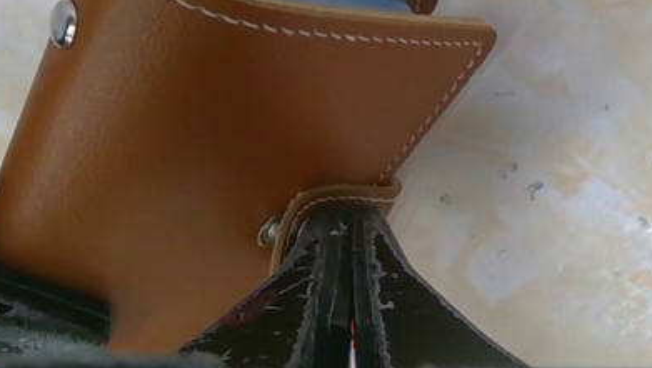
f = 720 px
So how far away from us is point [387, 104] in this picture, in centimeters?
12.5 centimeters
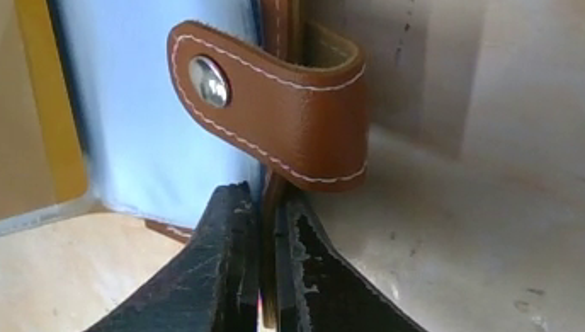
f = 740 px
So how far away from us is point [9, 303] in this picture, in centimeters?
26.6 centimeters
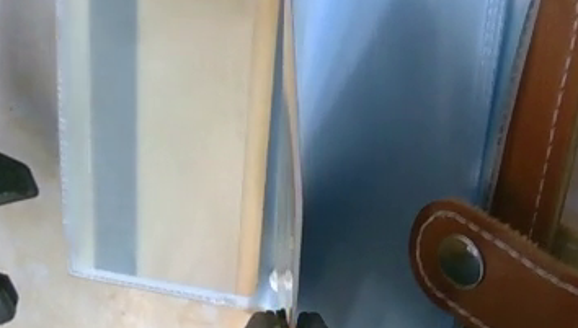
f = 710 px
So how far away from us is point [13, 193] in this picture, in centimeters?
24.7 centimeters
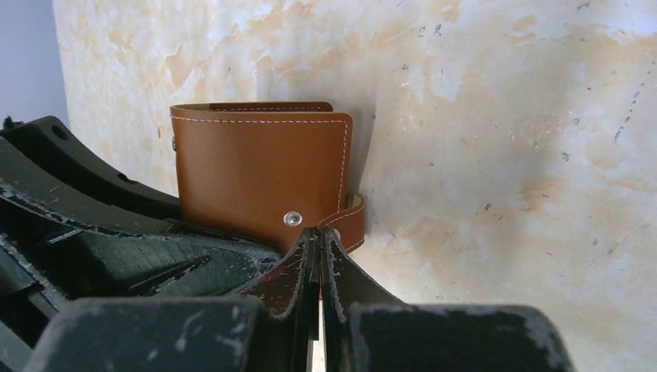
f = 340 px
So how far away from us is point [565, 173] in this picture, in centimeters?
11.4 centimeters
